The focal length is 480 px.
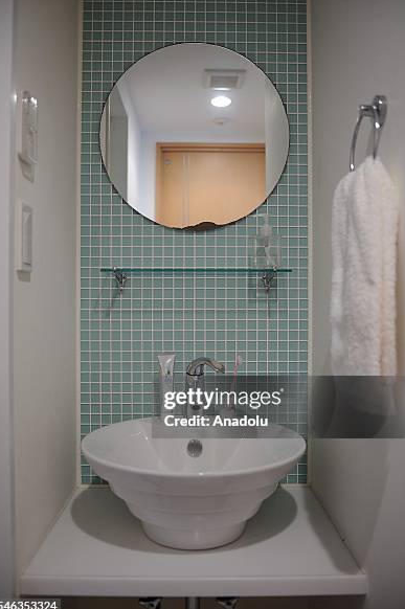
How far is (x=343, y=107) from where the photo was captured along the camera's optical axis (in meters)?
1.22

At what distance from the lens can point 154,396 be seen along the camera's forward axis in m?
1.51

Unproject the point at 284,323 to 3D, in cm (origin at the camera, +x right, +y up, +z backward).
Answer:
(26, -6, -151)

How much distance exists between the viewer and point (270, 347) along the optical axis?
1505mm

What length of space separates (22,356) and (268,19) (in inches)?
49.8

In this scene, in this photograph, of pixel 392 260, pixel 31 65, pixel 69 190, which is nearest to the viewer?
pixel 392 260

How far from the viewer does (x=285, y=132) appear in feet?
4.93

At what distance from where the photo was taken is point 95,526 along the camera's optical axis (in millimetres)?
1258

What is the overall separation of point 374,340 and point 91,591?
31.3 inches

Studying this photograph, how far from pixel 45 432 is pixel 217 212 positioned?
80cm

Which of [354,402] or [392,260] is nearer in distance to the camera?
[392,260]

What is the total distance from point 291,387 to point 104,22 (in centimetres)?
128

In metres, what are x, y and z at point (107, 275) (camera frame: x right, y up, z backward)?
(-0.30, 0.09, -1.50)

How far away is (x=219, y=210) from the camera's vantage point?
149 centimetres

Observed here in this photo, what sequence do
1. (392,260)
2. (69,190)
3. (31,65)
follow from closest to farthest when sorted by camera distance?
(392,260) < (31,65) < (69,190)

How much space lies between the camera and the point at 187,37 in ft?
4.94

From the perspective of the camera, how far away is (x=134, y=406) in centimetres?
150

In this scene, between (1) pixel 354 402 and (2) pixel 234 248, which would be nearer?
(1) pixel 354 402

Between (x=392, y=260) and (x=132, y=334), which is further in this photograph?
(x=132, y=334)

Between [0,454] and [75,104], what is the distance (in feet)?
3.46

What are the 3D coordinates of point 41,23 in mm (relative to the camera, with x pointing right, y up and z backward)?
(-386, 672, -1145)

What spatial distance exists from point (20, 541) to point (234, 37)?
1511 mm

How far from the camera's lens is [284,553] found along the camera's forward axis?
1.14 meters
